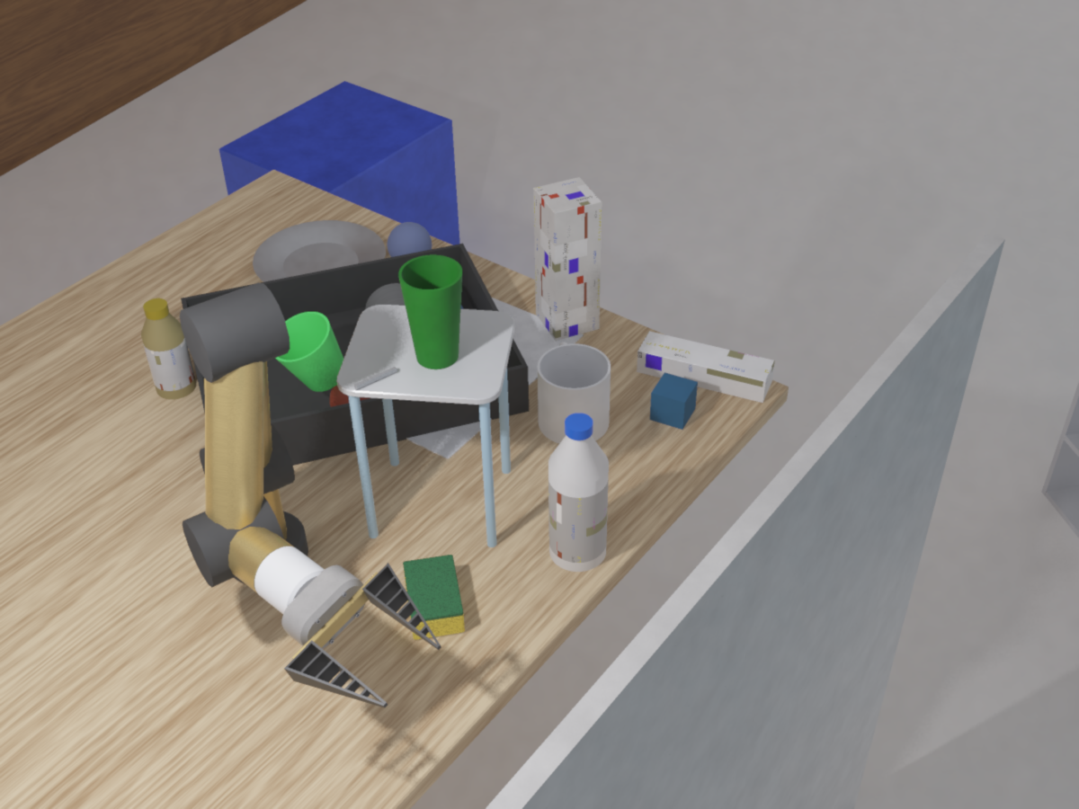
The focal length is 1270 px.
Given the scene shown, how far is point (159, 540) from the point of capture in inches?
58.76

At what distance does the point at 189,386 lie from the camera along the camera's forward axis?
1690 mm

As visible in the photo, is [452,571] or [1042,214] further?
[1042,214]

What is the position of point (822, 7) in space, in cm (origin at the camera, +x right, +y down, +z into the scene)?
(101.7, -142.7, 457.4)

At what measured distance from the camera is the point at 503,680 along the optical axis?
4.371ft

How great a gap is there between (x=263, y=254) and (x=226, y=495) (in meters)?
0.773

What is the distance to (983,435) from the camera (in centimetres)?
282.7

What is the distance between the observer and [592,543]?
1421 mm

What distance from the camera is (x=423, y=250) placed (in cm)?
188.0

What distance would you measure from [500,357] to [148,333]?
0.525 meters

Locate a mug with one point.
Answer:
[566, 401]

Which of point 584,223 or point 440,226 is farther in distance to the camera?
point 440,226

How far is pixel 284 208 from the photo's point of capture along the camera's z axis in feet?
6.713

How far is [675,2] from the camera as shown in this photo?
15.184 ft

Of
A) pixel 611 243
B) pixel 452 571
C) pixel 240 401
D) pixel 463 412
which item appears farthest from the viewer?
pixel 611 243

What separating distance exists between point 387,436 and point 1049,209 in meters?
2.605

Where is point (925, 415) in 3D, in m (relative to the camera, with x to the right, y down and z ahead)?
(0.429, 0.012, 1.413)

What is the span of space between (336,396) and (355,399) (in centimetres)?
25.8
